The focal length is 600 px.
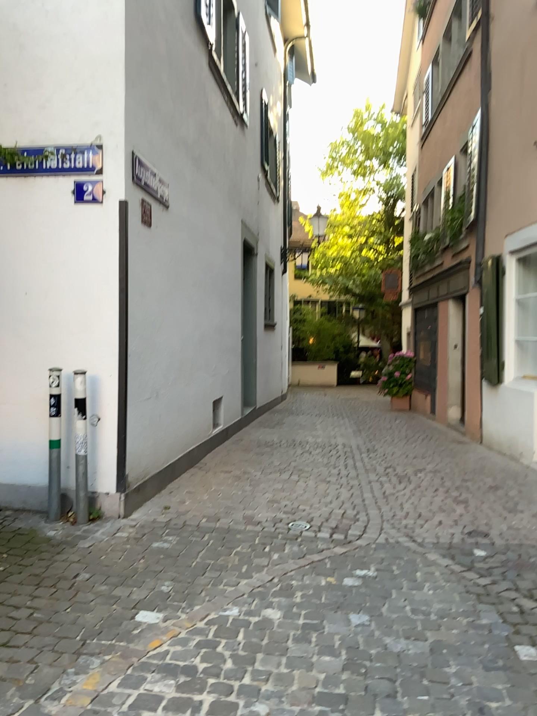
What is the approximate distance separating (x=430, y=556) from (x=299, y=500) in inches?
54.1

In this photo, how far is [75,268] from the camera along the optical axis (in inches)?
162

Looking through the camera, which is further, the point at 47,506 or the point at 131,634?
the point at 47,506

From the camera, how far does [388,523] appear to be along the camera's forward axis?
13.8 ft

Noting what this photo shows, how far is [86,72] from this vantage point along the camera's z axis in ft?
13.5

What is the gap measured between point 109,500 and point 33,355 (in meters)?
1.14

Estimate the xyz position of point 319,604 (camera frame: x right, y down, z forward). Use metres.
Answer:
(0.25, 1.22, 2.87)

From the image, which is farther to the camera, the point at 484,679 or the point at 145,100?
the point at 145,100

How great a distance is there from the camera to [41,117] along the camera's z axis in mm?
4148

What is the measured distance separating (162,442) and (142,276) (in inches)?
54.6

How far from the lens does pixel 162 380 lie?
493cm

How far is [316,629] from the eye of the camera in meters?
2.62

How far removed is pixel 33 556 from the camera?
335 centimetres

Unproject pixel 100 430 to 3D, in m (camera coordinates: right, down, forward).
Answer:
(-1.14, 0.55, 4.09)

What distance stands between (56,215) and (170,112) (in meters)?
1.49

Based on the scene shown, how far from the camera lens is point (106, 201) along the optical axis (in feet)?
13.4

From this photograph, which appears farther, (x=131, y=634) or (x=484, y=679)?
(x=131, y=634)

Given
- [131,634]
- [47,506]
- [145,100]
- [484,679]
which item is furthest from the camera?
[145,100]

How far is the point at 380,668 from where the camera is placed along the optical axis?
231 cm

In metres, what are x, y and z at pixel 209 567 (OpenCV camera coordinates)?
(-0.32, 1.20, 3.30)

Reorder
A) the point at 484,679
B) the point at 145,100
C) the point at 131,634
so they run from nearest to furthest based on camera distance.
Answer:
1. the point at 484,679
2. the point at 131,634
3. the point at 145,100

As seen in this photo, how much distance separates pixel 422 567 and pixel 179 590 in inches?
54.1

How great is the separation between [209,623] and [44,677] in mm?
716
